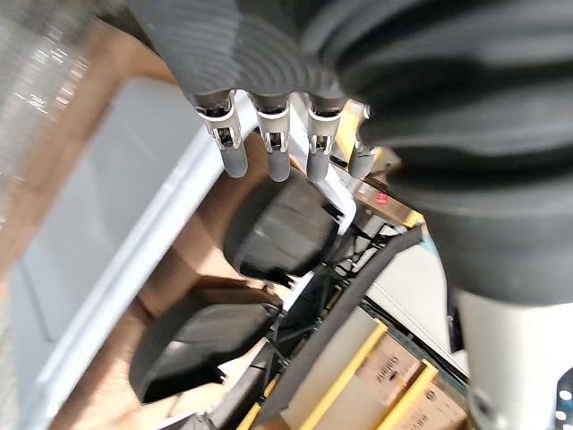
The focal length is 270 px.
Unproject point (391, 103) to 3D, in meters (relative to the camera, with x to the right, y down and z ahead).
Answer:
(0.022, -0.027, 0.061)

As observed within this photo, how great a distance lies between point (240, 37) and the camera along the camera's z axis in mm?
68

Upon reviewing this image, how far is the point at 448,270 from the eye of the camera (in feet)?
0.242

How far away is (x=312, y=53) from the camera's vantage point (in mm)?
66

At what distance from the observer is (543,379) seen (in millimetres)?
61

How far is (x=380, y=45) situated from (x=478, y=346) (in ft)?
0.249

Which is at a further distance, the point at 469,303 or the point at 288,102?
the point at 288,102

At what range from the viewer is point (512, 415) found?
6.8 centimetres

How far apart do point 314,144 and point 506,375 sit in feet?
0.362

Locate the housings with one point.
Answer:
[279,229]

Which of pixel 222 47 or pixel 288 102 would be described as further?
pixel 288 102

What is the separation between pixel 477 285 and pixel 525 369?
21mm

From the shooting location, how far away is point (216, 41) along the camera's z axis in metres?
0.070

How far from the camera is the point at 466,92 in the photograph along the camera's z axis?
1.88 inches

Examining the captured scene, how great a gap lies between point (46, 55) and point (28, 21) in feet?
0.179

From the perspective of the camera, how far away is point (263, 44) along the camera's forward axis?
6.8cm

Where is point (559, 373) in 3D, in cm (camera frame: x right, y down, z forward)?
(6.1, 3.4, 6.1)

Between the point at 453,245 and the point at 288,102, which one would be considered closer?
the point at 453,245
